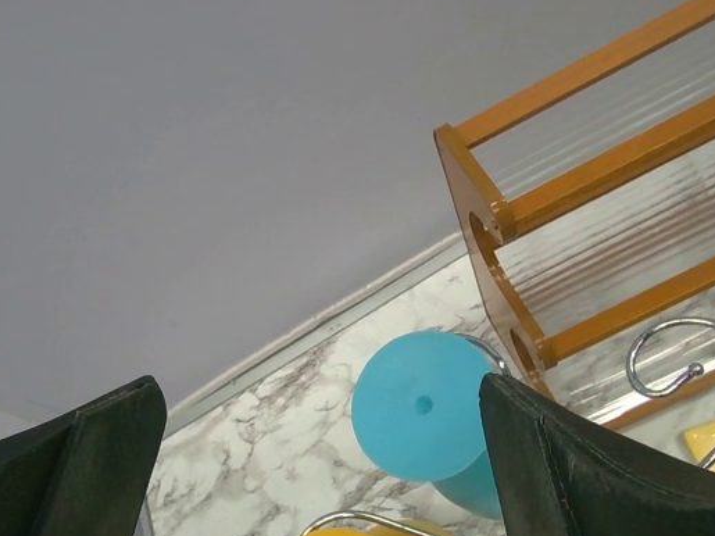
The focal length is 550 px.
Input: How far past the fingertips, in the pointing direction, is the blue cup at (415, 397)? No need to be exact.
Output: Something like 6 cm.
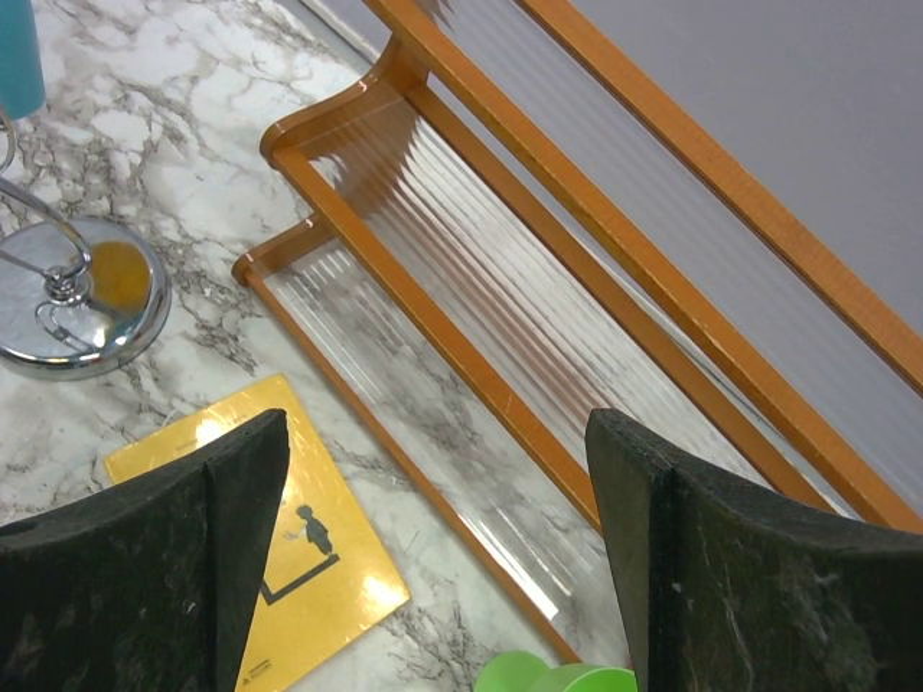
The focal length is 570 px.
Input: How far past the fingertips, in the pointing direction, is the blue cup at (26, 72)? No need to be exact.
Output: Something like 23 cm.
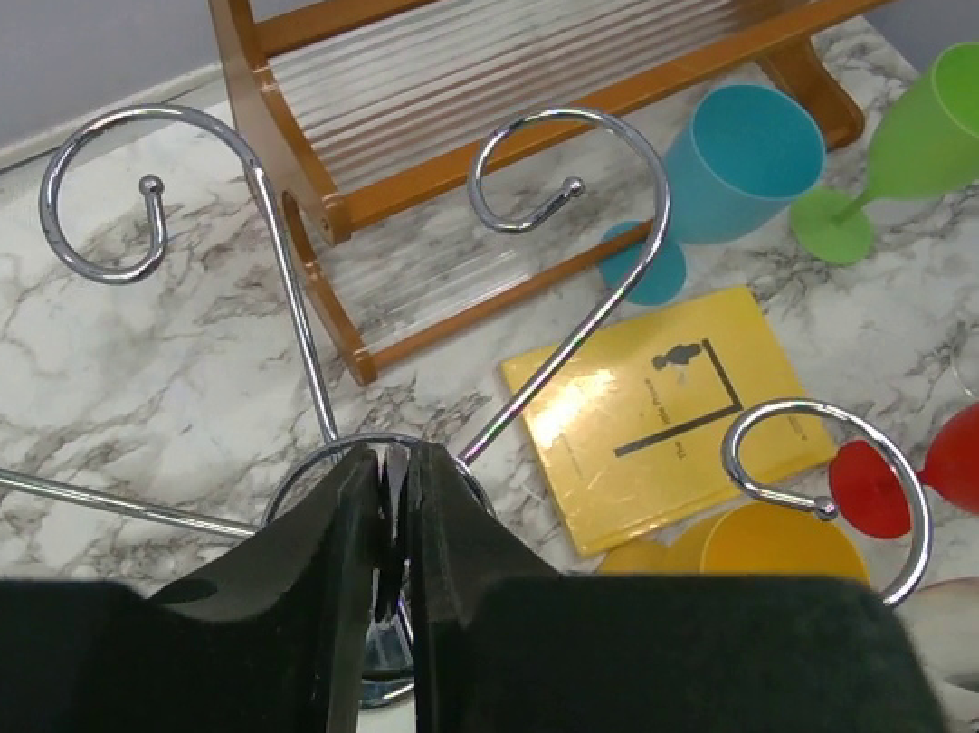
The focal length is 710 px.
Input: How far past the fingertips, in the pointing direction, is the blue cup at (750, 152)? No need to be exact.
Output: Something like 32 cm.
